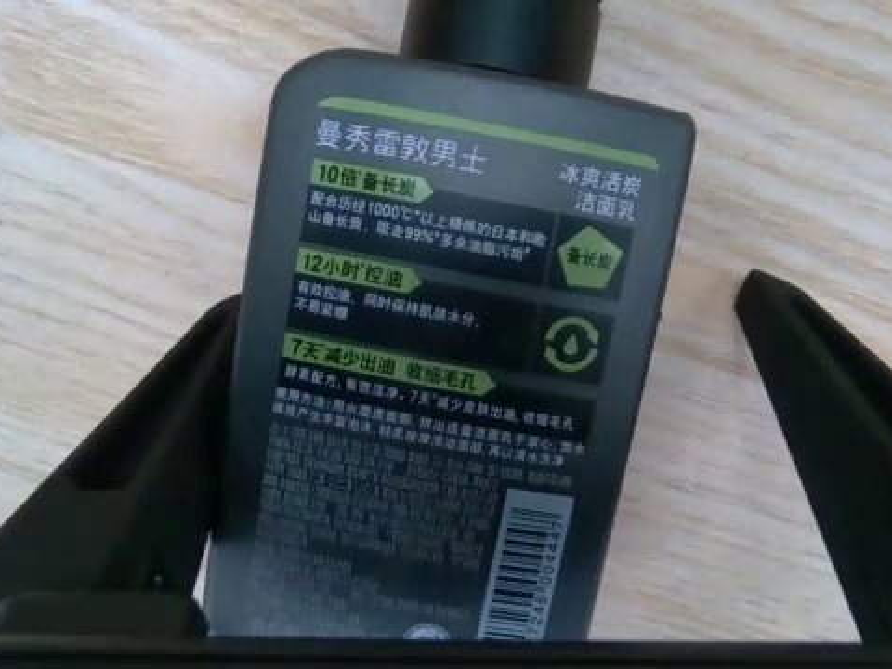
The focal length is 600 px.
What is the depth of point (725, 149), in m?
0.127
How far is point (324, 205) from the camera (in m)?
0.080
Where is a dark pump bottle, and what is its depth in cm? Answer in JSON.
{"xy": [472, 192], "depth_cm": 7.7}
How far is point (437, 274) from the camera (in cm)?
7.9
